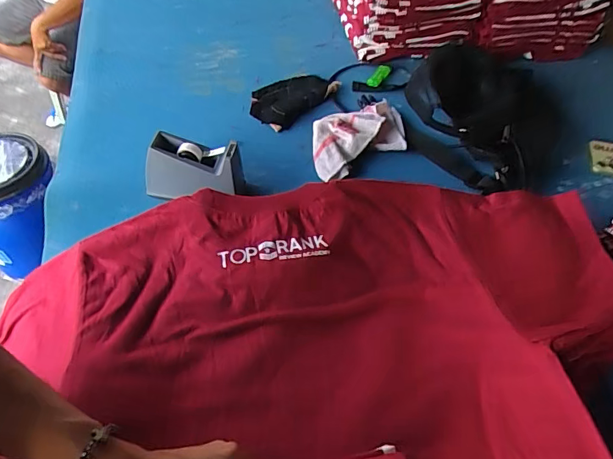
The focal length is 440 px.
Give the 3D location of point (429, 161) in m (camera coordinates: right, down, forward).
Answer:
(0.201, -0.112, 0.728)

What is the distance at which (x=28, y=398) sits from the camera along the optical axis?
0.323 meters

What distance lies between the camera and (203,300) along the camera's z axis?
0.496m

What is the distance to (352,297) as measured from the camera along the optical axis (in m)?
0.507

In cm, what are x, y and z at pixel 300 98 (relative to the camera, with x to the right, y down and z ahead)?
(-1.1, -23.5, 78.9)

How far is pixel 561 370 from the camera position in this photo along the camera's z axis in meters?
0.439

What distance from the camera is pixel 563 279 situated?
516 millimetres

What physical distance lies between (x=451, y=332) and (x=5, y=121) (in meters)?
2.249

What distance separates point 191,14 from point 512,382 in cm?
98.1

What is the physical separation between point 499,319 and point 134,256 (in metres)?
0.422

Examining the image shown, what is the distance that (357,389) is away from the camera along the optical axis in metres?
0.453

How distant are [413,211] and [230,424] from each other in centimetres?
33.3

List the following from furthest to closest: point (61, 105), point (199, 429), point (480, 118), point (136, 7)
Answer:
1. point (61, 105)
2. point (136, 7)
3. point (480, 118)
4. point (199, 429)

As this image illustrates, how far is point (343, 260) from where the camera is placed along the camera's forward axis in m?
0.526

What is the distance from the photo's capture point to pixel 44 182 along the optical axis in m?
1.207

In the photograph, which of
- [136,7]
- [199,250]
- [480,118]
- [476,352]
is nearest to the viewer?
[476,352]

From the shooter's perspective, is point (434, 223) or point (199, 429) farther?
point (434, 223)

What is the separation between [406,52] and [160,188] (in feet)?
1.904

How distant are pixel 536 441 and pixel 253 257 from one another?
1.101 ft

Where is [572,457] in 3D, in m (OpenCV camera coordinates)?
(0.241, 0.207, 0.409)

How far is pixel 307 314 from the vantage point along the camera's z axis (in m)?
0.494

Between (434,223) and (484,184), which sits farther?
(484,184)

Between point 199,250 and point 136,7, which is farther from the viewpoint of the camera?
point 136,7
